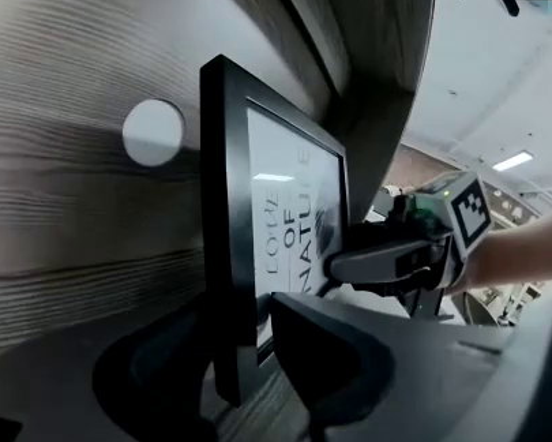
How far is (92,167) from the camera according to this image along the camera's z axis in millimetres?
105

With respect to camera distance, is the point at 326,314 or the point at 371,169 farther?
the point at 371,169

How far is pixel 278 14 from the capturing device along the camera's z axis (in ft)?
0.538

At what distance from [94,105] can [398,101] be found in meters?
0.417

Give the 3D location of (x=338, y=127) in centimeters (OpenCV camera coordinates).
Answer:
(12.1, -17.0, 35.9)

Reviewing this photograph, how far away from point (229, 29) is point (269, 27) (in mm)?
59

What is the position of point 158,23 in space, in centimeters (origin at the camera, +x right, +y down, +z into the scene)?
(-7.7, -13.8, 9.0)

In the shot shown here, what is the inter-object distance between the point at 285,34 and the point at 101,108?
22.0 centimetres

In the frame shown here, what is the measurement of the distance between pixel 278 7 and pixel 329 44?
111 mm

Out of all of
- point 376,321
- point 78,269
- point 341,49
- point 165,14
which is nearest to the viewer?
point 376,321

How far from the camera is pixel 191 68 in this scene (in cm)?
13.1

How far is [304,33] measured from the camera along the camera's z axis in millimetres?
210

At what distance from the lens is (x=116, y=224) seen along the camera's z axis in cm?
13.5

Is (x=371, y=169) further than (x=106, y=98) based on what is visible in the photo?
Yes

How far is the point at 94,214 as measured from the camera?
118mm

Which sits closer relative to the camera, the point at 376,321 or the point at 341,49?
the point at 376,321

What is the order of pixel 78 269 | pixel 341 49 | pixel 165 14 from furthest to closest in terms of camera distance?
pixel 341 49
pixel 78 269
pixel 165 14

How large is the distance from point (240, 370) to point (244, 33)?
0.853ft

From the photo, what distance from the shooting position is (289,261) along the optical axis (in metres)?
0.128

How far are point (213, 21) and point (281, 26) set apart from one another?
0.331 feet

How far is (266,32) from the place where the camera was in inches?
6.58

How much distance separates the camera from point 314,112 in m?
0.322

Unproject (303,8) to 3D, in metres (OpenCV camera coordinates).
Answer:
(0.043, -0.239, 0.167)
